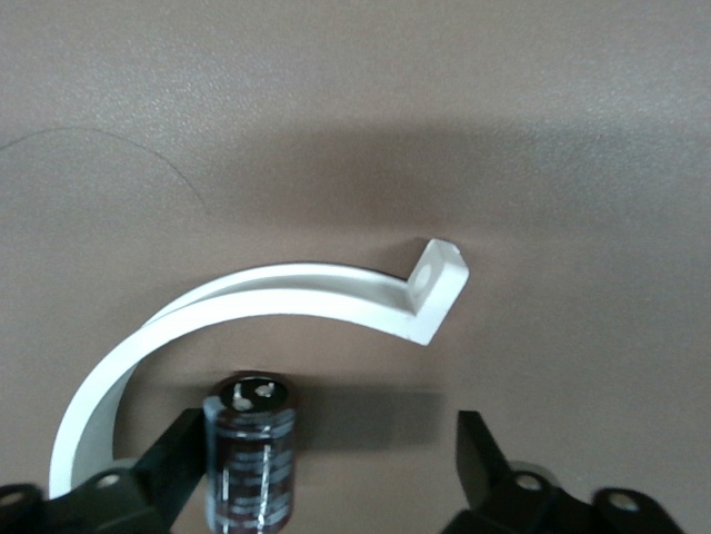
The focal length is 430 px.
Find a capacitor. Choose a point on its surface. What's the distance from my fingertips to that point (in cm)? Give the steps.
Where the fingertips would meet: at (331, 435), depth ~ 16.4 cm
Capacitor: at (250, 408), depth ~ 13.1 cm
Forward = object depth - fingertip depth = 13.1 - 16.4 = -3.3 cm
Right of the fingertips ~ -2.3 cm
Down from the fingertips ~ -2.0 cm
Distance = sqrt(forward**2 + right**2 + down**2) = sqrt((-3.3)**2 + (-2.3)**2 + (-2.0)**2) = 4.5 cm
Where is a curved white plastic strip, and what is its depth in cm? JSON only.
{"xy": [383, 303], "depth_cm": 12.3}
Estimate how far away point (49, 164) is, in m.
0.131
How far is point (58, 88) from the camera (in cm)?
12.5
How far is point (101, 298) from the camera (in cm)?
14.2
